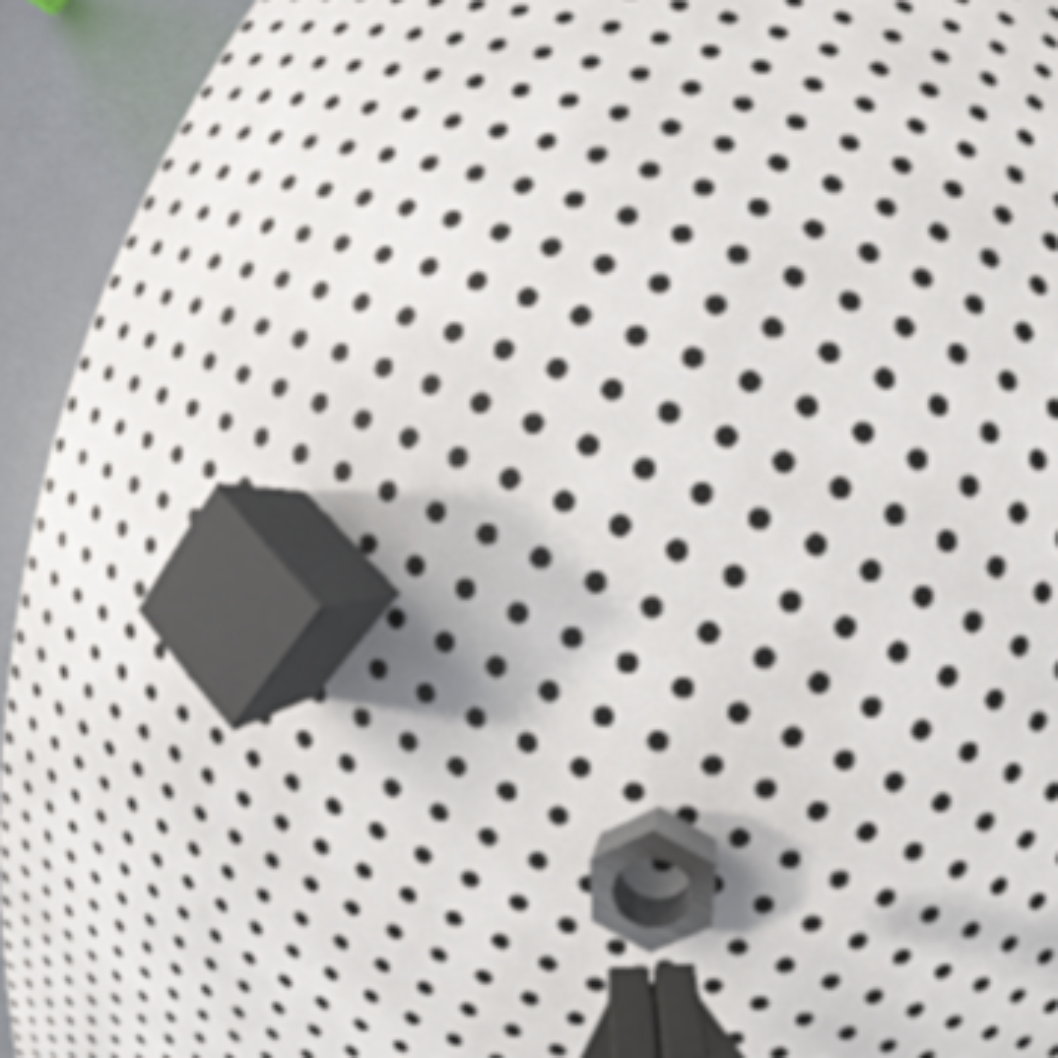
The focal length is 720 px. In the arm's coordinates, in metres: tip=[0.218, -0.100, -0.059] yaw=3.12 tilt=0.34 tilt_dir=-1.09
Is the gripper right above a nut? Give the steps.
Nut: pixel (639, 908)
Where the gripper would land: (664, 888)
Offset right in the picture ~ -0.005 m
Offset up in the picture ~ -0.002 m
Picture right, in the arm's axes = (cos(yaw), sin(yaw)) = (cos(3.12), sin(3.12)) = (-1.000, 0.022)
Picture up, in the arm's axes = (-sin(yaw), cos(yaw)) = (-0.022, -1.000)
Move = offset right * picture right + offset up * picture up = -0.005 * (-1.000, 0.022) + (-0.002) * (-0.022, -1.000) = (0.005, 0.002) m
Goal = tip + move = (0.218, -0.100) + (0.005, 0.002) = (0.223, -0.098) m
Distance to move = sqrt(0.005**2 + 0.002**2) = 0.005 m
Lined up (within 0.02 m)? 0.005 < 0.02, so yes
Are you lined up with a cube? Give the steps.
Cube: pixel (264, 601)
Where the gripper would land: (664, 888)
Offset right in the picture ~ -0.070 m
Offset up in the picture ~ 0.068 m
Picture right, in the arm's axes = (cos(yaw), sin(yaw)) = (cos(3.12), sin(3.12)) = (-1.000, 0.022)
Picture up, in the arm's axes = (-sin(yaw), cos(yaw)) = (-0.022, -1.000)
Move = offset right * picture right + offset up * picture up = -0.070 * (-1.000, 0.022) + 0.068 * (-0.022, -1.000) = (0.069, -0.070) m
Goal = tip + move = (0.218, -0.100) + (0.069, -0.070) = (0.287, -0.170) m
Distance to move = sqrt(0.069**2 + (-0.070)**2) = 0.098 m
Lined up (within 0.02 m)? 0.098 >= 0.02, so no
